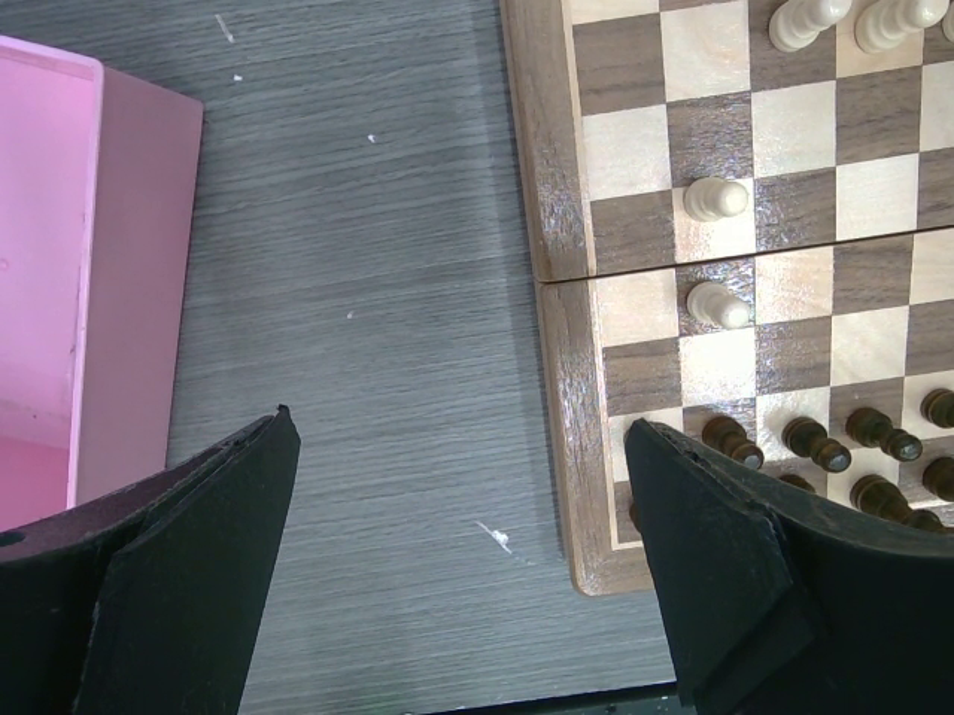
> Answer false or true: in the wrist camera view, the gripper is to the left of the dark pawn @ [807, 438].
true
> If a hook dragged the dark pawn horizontally until it lined up with the picture's centre, would it move left or right?
left
